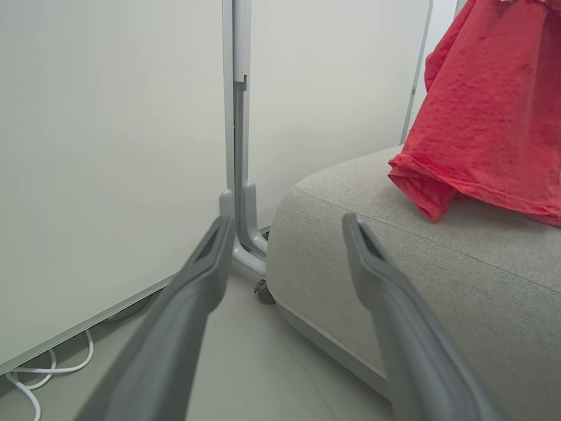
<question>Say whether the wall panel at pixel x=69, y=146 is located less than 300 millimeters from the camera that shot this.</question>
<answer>Nope.</answer>
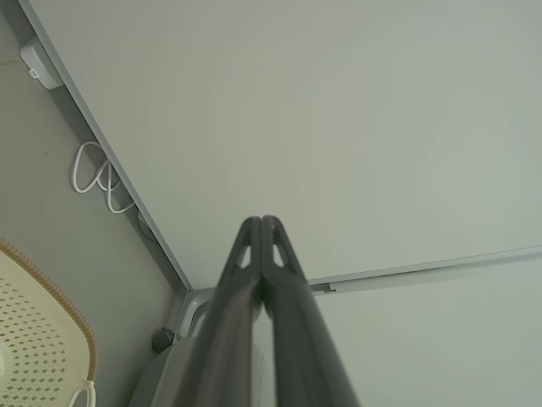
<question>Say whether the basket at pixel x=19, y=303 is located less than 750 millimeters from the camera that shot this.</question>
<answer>Yep.</answer>
